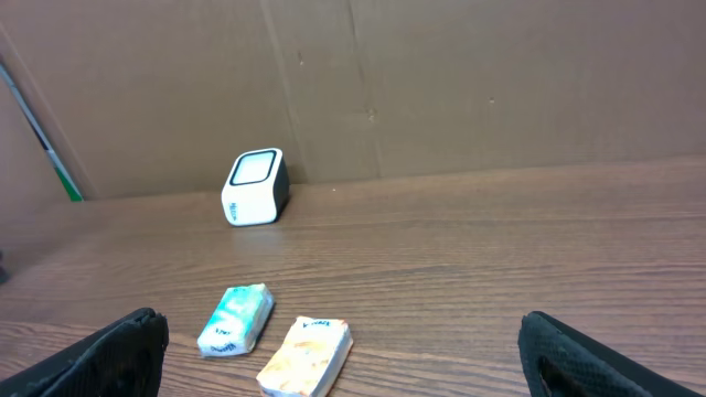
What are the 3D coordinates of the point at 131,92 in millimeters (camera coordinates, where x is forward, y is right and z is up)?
(739, -455, 219)

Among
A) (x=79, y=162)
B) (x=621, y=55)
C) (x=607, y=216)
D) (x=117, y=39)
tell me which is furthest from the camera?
(x=79, y=162)

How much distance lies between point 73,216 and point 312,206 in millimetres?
607

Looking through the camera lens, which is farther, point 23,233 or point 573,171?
point 23,233

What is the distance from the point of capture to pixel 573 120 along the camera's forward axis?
52.3cm

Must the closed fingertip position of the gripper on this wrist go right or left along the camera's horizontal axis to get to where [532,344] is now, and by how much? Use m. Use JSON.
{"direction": "right", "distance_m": 0.046}

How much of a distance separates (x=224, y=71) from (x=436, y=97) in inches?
15.05

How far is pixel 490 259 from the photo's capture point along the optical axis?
15.33 inches

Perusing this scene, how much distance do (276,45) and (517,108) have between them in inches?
15.78

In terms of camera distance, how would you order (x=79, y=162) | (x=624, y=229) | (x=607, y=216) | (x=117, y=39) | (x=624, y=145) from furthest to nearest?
1. (x=79, y=162)
2. (x=117, y=39)
3. (x=624, y=145)
4. (x=607, y=216)
5. (x=624, y=229)

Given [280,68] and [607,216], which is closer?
[607,216]

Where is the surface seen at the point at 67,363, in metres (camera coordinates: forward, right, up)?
(0.064, -0.051, -0.030)

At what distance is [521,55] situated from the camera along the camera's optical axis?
50.3cm

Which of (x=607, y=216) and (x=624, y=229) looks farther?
(x=607, y=216)

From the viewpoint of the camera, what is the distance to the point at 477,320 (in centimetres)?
32.0

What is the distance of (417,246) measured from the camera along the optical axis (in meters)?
0.440

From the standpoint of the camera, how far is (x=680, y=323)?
0.911ft

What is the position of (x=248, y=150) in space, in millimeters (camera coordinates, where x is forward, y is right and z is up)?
(718, -203, 94)

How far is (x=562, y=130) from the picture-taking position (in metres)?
0.534

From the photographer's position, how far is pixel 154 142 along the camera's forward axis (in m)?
0.787

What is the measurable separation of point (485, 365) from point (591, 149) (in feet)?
1.368

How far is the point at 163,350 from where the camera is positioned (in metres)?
0.096

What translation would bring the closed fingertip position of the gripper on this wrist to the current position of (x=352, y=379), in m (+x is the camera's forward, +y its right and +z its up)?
(0.196, 0.002, -0.115)

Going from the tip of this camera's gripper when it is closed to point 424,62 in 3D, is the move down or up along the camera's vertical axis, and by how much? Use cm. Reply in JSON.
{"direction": "up", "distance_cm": 24.1}

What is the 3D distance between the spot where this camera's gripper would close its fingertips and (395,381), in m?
0.221

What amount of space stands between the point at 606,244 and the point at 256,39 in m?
0.580
